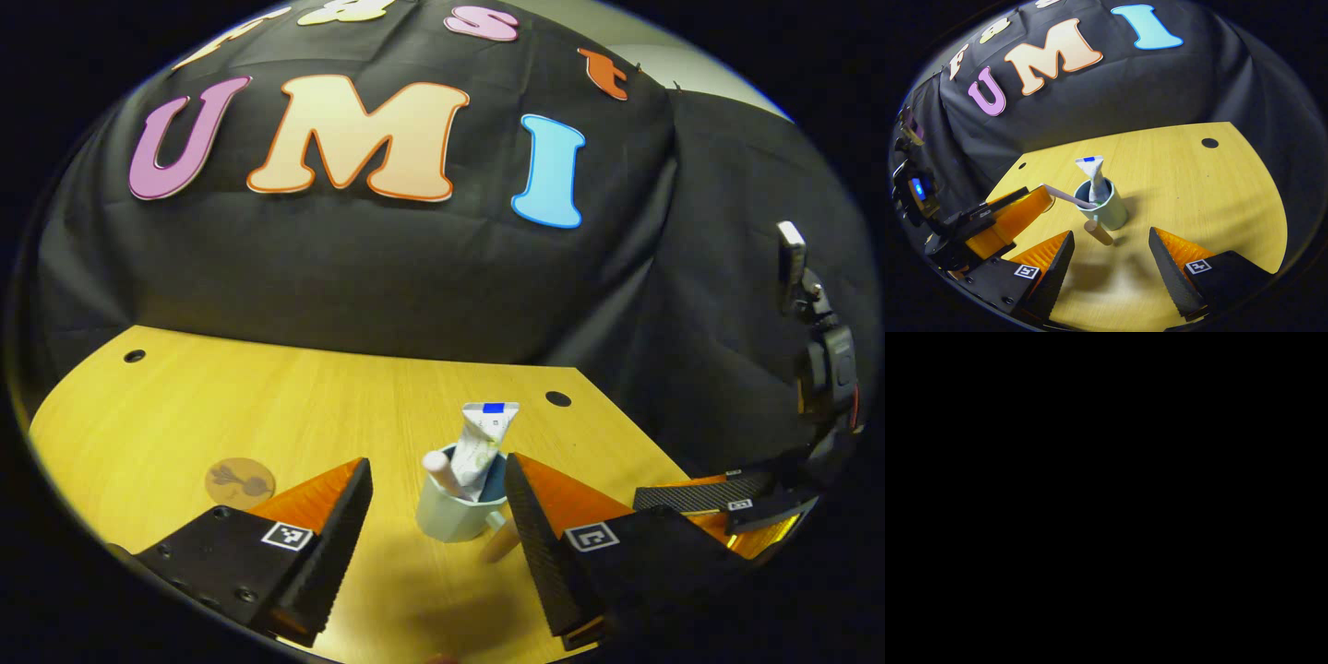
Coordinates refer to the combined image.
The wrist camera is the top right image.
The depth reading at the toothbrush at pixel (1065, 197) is 20.8 centimeters.
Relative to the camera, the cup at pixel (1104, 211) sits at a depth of 22.8 centimeters.
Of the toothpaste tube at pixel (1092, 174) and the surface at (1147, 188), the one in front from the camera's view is the toothpaste tube at pixel (1092, 174).
